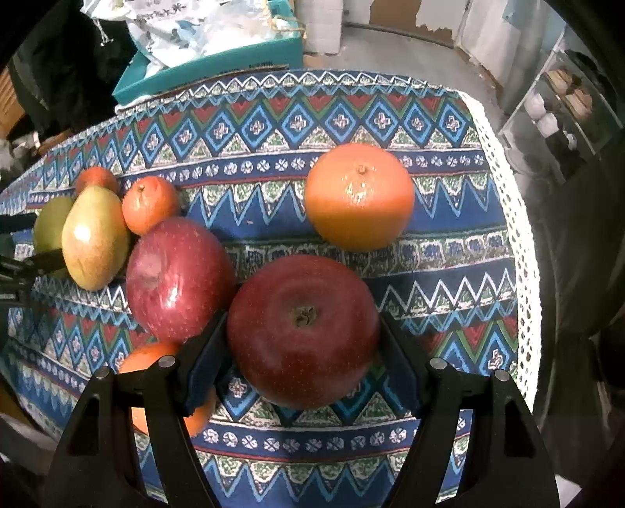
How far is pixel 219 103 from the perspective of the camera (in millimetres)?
186

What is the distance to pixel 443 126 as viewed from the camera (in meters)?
0.168

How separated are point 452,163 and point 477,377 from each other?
166 millimetres

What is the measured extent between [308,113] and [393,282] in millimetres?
154

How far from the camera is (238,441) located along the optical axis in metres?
0.120

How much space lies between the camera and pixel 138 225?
0.467 feet

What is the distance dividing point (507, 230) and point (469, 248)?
40 mm

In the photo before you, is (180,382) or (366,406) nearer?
(180,382)

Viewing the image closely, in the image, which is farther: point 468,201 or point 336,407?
point 468,201

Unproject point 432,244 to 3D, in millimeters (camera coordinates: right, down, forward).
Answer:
(90, -6, 150)

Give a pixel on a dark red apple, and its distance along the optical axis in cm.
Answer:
(303, 332), 7.8 cm

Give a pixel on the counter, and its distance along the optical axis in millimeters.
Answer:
(449, 242), 147 millimeters

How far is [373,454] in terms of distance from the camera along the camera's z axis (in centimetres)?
11.2

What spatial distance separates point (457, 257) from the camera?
0.462ft

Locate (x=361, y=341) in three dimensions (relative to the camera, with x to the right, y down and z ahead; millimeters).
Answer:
(22, 33, 83)

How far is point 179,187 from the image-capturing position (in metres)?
0.182

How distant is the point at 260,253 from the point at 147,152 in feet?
0.522

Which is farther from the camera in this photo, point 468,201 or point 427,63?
point 427,63

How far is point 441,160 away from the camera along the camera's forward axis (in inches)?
6.46
